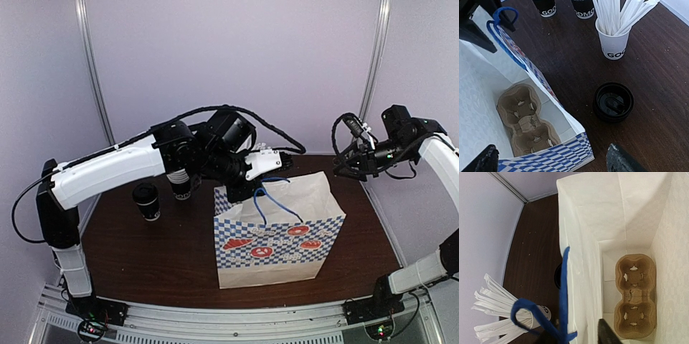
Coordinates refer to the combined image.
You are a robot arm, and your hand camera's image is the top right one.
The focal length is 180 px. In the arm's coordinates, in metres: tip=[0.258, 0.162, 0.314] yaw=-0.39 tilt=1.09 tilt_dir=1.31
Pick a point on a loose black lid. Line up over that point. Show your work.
Loose black lid: at (613, 102)
Spot straight below the gripper: (587, 170)
Gap right in the picture ≈ 0.071 m
Gap up in the picture ≈ 0.142 m
Picture right, in the arm's axes = (cos(yaw), sin(yaw)) = (cos(-0.39), sin(-0.39)) = (0.925, -0.380)
Picture up, in the arm's axes = (-sin(yaw), cos(yaw)) = (0.380, 0.925)
Move = gap right × picture right + gap up × picture up = 0.071 × (0.925, -0.380) + 0.142 × (0.380, 0.925) = (0.120, 0.104) m
Goal = tip + move = (0.258, 0.162) + (0.120, 0.104) = (0.378, 0.266) m
Distance to move = √(0.120² + 0.104²) = 0.159 m
Lined up before moving (within 0.02 m)? 0.159 ≥ 0.02, so no
